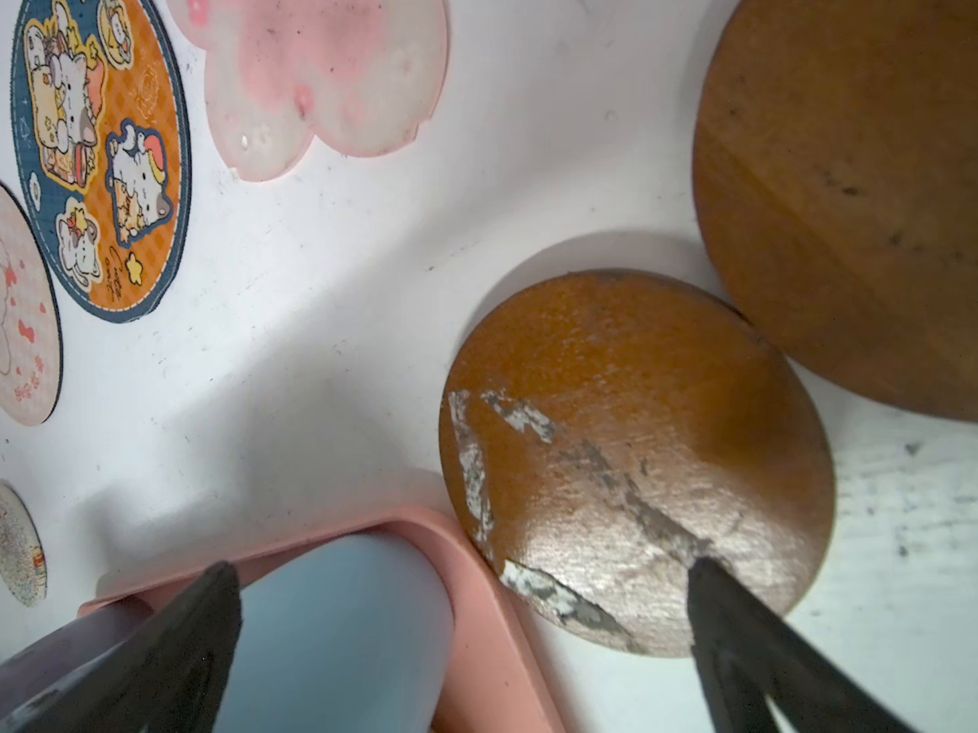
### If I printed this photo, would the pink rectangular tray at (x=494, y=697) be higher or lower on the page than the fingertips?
lower

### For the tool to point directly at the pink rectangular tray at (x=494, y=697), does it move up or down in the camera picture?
down

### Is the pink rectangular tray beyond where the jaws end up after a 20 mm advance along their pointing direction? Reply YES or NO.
YES

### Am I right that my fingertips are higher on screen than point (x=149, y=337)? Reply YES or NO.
NO

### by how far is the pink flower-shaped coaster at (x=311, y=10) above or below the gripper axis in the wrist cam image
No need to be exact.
up 111 mm

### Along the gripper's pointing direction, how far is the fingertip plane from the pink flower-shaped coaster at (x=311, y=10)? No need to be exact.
roughly 133 mm

